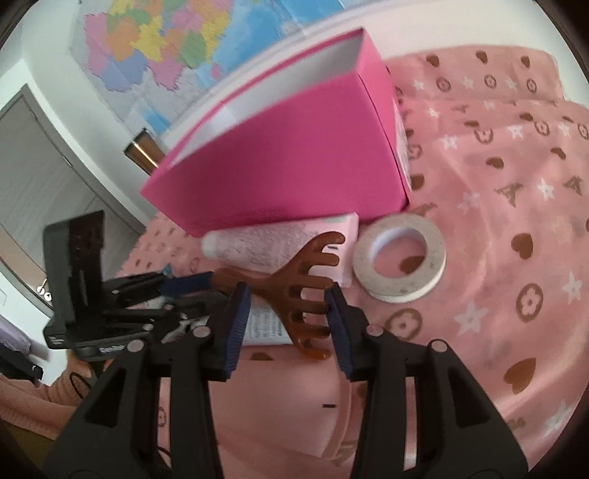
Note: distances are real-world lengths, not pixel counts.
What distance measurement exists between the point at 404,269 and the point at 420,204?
0.053 metres

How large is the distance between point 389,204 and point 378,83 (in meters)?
0.080

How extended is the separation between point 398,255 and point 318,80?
28.6cm

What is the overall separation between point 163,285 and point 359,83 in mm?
222

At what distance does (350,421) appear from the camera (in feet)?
0.258

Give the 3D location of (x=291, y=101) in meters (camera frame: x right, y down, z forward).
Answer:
(0.003, -0.063, 0.098)

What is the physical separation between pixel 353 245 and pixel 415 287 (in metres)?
0.054

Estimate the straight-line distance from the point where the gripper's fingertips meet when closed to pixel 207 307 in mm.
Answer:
72

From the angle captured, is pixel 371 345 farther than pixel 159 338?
No

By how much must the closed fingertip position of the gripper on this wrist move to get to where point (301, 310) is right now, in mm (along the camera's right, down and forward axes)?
(7, 4, -17)

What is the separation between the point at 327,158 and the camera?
0.122 m

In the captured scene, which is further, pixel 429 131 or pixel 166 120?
pixel 166 120

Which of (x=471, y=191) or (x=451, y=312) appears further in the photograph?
(x=471, y=191)

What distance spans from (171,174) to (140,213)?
4.648ft

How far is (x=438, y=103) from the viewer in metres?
0.198

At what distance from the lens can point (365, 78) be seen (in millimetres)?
82

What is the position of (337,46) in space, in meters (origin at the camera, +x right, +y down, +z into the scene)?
(0.070, -0.250, 0.226)

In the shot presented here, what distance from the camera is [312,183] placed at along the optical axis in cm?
14.4

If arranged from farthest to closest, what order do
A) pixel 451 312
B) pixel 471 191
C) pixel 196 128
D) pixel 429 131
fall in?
pixel 196 128
pixel 429 131
pixel 471 191
pixel 451 312

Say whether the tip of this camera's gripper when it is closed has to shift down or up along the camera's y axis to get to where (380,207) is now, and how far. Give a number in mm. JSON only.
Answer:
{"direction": "up", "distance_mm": 52}

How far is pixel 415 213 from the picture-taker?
13.9cm

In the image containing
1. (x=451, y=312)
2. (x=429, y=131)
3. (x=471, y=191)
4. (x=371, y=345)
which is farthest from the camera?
(x=429, y=131)

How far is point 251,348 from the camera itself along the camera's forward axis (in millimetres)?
144

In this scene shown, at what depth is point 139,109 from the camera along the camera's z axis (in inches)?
20.08

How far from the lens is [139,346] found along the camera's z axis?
0.062 metres

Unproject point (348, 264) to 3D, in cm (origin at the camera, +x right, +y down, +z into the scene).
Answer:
(4.1, 2.1, 14.2)

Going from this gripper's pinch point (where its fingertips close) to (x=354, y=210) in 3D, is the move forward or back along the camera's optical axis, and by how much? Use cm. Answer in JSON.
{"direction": "forward", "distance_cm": 2.3}
